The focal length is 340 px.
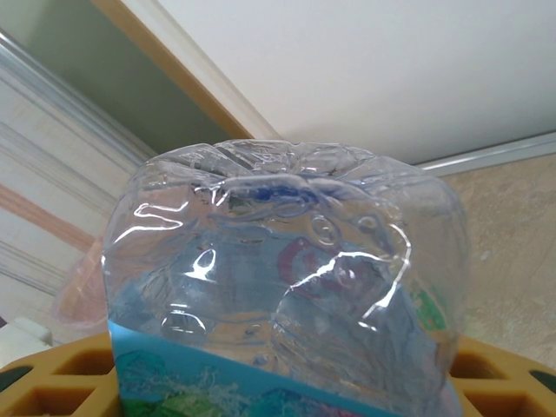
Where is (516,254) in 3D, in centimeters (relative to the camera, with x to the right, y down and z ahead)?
(30.8, 6.1, 43.4)

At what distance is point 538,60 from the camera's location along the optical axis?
477mm

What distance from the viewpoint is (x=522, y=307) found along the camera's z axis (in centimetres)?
39.6

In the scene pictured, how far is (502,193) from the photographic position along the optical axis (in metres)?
0.49

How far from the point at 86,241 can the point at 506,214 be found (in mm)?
782

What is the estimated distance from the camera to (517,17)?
44.4cm

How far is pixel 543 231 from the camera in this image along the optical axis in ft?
1.41

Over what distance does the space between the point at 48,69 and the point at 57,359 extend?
0.85 m

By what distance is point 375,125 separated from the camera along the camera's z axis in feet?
2.17

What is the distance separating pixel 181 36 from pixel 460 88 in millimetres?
497

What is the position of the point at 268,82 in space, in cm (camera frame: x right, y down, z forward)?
(-1.4, -23.9, 66.2)

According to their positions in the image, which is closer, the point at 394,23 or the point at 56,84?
the point at 394,23

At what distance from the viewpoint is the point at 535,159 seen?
0.49 meters

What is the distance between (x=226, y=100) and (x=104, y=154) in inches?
12.47

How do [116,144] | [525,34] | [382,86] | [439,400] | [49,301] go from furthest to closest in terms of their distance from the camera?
[116,144], [49,301], [382,86], [525,34], [439,400]

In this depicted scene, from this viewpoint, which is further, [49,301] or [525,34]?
[49,301]

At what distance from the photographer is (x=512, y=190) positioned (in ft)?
1.59
